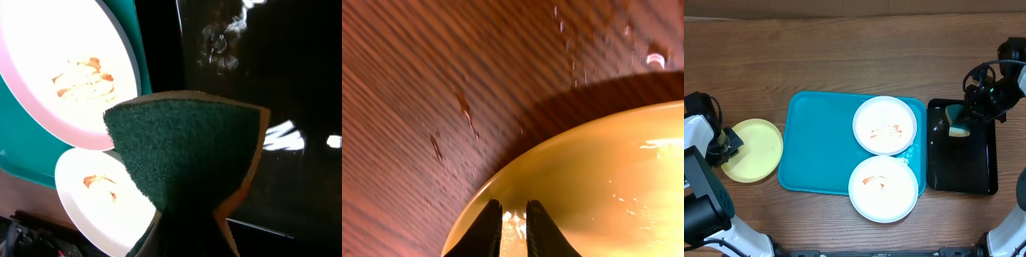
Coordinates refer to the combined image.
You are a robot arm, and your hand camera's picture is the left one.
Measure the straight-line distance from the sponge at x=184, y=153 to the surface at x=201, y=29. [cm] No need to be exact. 13 cm
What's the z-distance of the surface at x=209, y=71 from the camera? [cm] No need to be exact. 19 cm
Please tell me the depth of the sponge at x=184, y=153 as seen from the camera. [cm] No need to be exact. 8 cm
